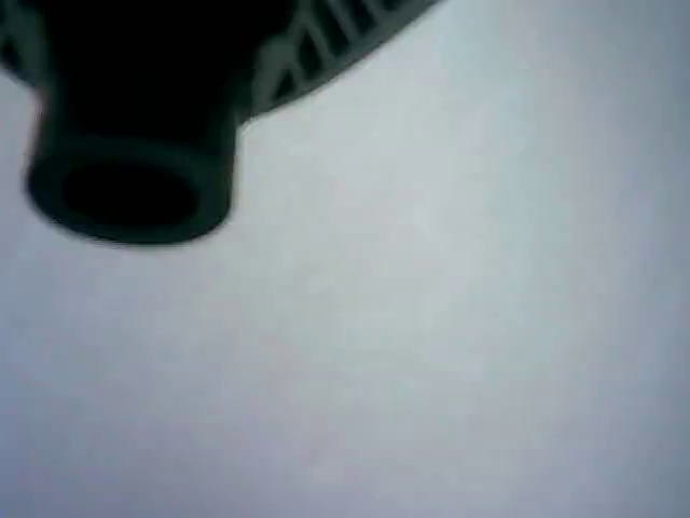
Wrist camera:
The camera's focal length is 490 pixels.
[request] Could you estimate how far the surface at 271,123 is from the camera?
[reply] Roughly 267 mm.
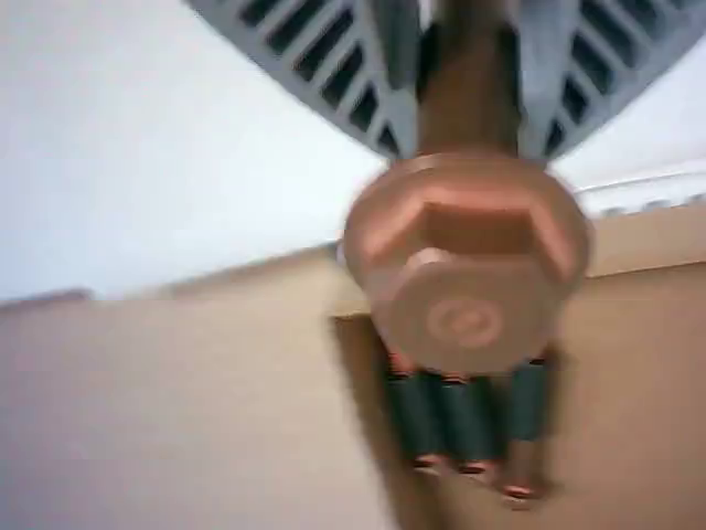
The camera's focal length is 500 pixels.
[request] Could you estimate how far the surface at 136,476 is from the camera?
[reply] Roughly 298 mm.
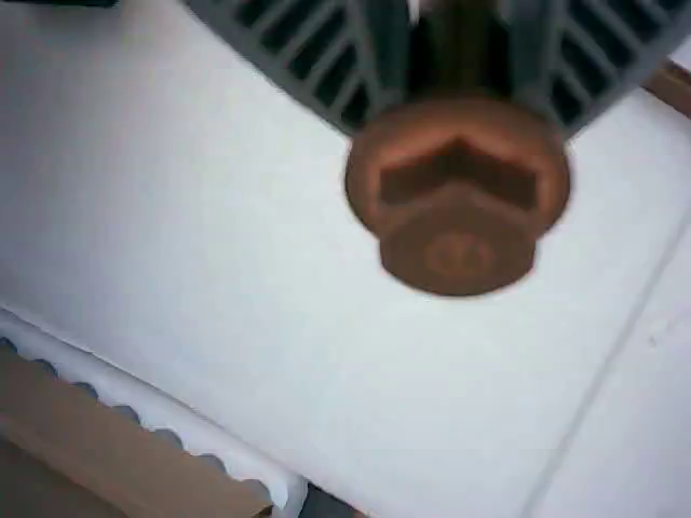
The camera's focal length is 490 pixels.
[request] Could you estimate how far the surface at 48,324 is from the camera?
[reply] Roughly 246 mm.
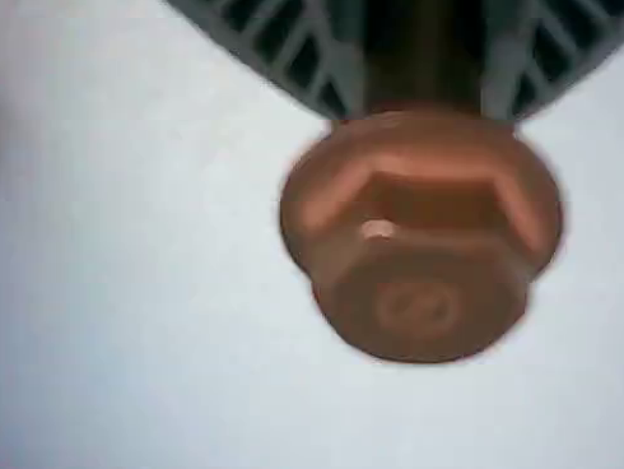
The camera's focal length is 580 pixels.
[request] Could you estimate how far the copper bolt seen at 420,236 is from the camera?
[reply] Roughly 59 mm.
